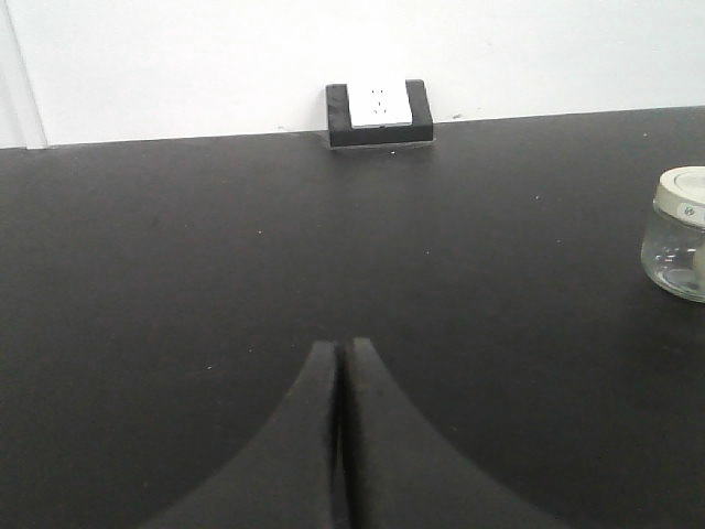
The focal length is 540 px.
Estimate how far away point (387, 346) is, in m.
0.365
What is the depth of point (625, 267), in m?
0.441
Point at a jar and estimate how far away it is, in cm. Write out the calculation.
Pixel: (674, 237)
Edge pixels: (673, 170), (673, 292)
Size in pixels = 292 - 170 = 122 px
Real size ≈ 8.9 cm
Depth = focal length * real size / size in pixels = 540 * 8.9 / 122 = 39.4 cm
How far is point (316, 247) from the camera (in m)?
0.493
